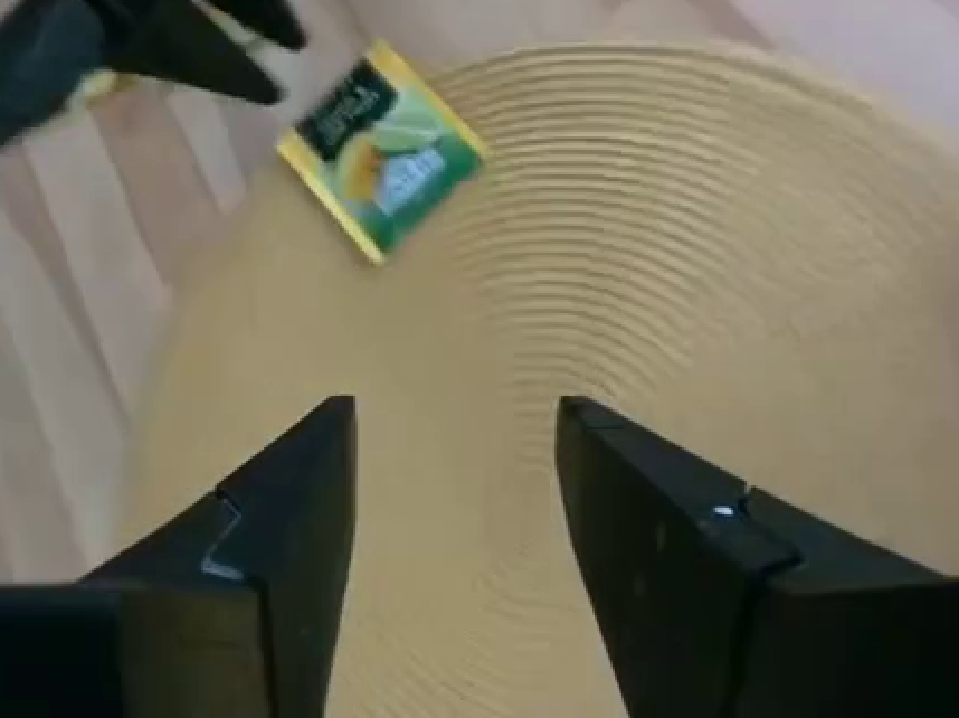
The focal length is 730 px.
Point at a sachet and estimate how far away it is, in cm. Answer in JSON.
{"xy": [381, 155], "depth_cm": 30.6}
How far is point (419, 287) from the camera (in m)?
0.290
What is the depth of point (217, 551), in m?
0.063
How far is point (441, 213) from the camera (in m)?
0.292
